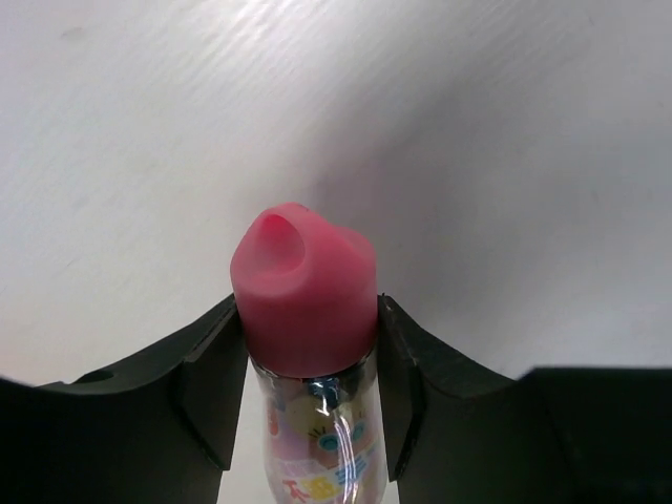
Taking the surface at 653,173 as the reference, the surface at 255,422 is farther away by 0.107 meters.
The distance from the camera to the surface at 667,312 comes out to 0.196 meters.
From the surface at 255,422 to the surface at 485,18 it is 0.251 meters.
The actual distance between the surface at 667,312 and the surface at 277,135 is close to 0.200 meters.
Going straight from the surface at 88,88 to the surface at 653,173 covers 0.227 meters.
For the surface at 485,18 versus the surface at 74,263, the deeper object is the surface at 74,263.
